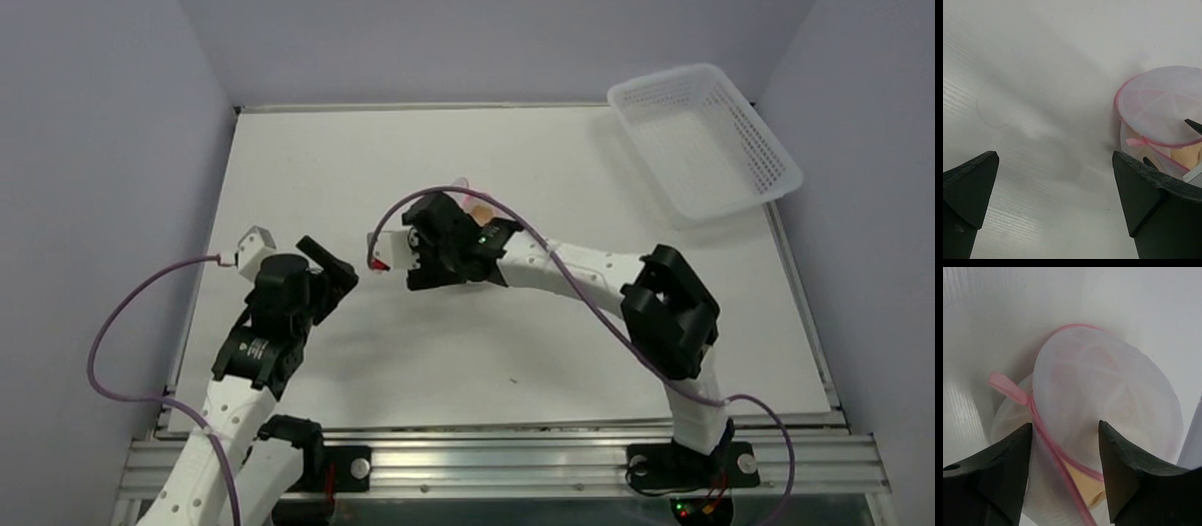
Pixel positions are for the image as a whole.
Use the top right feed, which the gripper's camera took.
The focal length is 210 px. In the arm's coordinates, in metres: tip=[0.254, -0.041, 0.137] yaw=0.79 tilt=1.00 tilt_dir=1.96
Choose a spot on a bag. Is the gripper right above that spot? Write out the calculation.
Bag: pixel (1169, 108)
Going straight down, the gripper lands at: (1003, 145)
Error right in the picture ≈ 0.205 m
Error up in the picture ≈ 0.049 m
Picture right, in the arm's axes = (cos(yaw), sin(yaw)) = (cos(0.79), sin(0.79)) = (0.704, 0.710)
Picture up, in the arm's axes = (-sin(yaw), cos(yaw)) = (-0.710, 0.704)
Move = error right * picture right + error up * picture up = 0.205 * (0.704, 0.710) + 0.049 * (-0.710, 0.704) = (0.110, 0.180) m
New position = tip + move = (0.254, -0.041) + (0.110, 0.180) = (0.364, 0.139) m
Distance to move = sqrt(0.110^2 + 0.180^2) = 0.211 m
Lined up (within 0.02 m)? 0.211 >= 0.02, so no
